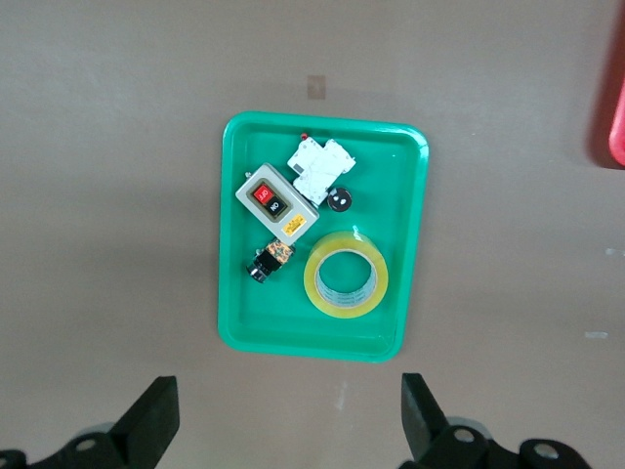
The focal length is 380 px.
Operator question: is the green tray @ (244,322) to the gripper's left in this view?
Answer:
yes
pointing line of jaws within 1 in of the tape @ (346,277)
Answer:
no
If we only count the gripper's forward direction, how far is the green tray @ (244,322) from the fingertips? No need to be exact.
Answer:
39 cm.
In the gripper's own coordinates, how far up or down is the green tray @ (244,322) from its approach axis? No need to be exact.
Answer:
Move the gripper 10 cm down.
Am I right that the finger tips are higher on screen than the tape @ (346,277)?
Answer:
No.
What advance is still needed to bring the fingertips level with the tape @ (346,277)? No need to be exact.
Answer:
Around 38 cm to go.
